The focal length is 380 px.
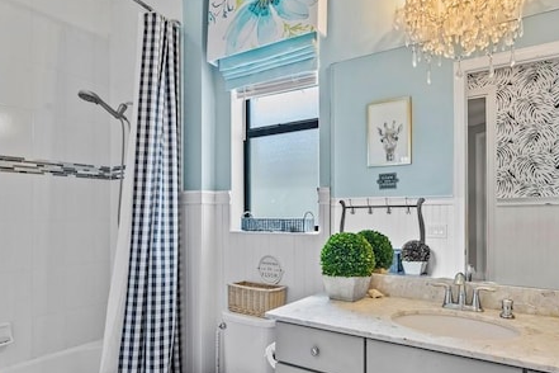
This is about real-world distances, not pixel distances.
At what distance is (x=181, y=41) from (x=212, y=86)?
0.35m

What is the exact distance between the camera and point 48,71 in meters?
2.51

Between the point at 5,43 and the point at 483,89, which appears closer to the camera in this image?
the point at 483,89

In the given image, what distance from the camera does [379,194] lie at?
1.74m

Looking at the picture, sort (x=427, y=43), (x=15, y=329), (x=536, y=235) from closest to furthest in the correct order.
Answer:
(x=536, y=235), (x=427, y=43), (x=15, y=329)

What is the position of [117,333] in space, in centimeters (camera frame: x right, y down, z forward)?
(-89, 81, 204)

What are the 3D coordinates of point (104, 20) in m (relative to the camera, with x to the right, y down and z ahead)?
(-1.26, -1.18, 2.84)

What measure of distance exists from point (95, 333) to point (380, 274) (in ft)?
6.81

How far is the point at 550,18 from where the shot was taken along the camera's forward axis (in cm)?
140

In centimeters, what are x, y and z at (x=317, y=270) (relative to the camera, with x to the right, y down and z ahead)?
(19, 43, 188)

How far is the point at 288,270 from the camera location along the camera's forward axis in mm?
1979

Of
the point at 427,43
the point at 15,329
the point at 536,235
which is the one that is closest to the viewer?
the point at 536,235

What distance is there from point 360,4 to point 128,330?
6.71ft

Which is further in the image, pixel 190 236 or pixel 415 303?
pixel 190 236

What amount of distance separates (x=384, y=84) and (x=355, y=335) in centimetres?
113

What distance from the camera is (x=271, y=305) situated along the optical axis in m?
1.90

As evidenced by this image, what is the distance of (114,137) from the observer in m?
2.83

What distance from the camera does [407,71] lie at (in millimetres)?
1695

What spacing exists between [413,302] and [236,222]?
3.70 feet

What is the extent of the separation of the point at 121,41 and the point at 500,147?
257cm

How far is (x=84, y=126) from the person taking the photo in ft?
8.75

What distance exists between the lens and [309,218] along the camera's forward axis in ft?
6.63

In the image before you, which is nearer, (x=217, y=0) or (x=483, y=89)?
(x=483, y=89)
